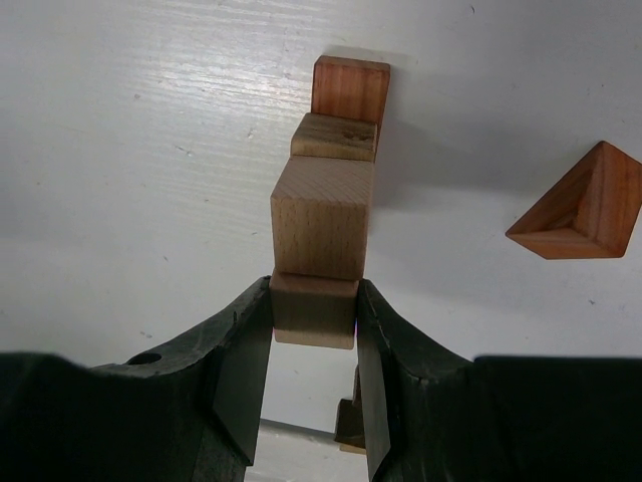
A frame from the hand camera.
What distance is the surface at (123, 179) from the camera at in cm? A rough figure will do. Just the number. 21
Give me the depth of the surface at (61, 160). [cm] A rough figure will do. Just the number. 21
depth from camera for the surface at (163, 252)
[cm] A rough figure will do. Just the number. 24
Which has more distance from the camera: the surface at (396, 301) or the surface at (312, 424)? surface at (312, 424)
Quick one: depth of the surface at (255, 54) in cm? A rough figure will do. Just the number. 16
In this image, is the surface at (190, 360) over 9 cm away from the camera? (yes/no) no
